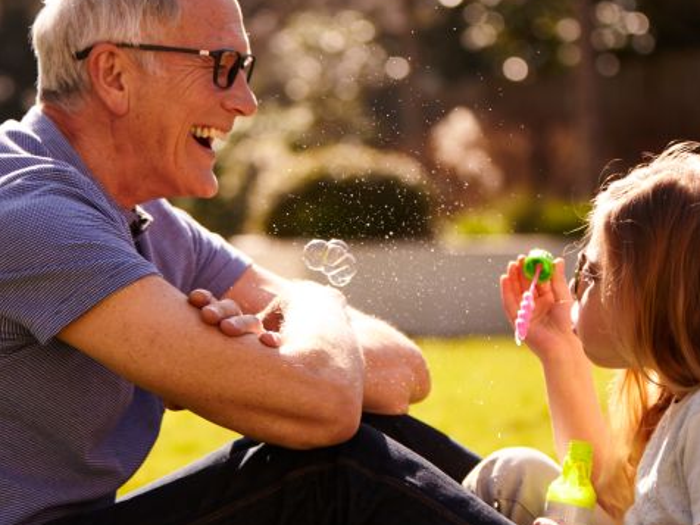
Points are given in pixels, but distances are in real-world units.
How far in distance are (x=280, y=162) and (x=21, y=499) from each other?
11.4 metres

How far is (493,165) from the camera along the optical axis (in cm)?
1304

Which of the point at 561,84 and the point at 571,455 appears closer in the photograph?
the point at 571,455

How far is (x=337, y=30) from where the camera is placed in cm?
1910

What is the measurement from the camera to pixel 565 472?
2429 mm

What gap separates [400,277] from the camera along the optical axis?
786cm

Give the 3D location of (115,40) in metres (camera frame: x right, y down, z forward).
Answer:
(-0.43, -0.41, 2.58)

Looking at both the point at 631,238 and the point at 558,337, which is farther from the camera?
the point at 558,337

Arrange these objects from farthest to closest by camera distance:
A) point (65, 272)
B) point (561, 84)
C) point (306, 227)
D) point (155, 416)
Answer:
point (561, 84) → point (306, 227) → point (155, 416) → point (65, 272)

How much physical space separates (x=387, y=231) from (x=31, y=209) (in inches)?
328

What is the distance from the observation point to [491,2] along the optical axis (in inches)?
832

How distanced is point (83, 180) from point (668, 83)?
17.6 meters

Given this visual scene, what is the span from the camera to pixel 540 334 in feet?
9.06

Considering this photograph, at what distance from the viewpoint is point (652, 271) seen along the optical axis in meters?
2.28

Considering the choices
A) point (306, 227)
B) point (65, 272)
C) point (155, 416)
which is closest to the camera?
point (65, 272)

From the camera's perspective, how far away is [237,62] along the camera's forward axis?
2716 millimetres

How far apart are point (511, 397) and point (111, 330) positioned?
16.1ft

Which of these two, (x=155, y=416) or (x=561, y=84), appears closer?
(x=155, y=416)

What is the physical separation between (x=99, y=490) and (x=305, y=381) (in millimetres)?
467

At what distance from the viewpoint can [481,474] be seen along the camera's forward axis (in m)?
2.66

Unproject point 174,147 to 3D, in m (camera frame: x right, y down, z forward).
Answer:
(-0.34, -0.22, 2.70)

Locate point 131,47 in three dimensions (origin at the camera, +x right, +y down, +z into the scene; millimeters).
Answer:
(-401, -394, 2590)

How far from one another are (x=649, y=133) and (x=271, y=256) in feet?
30.5
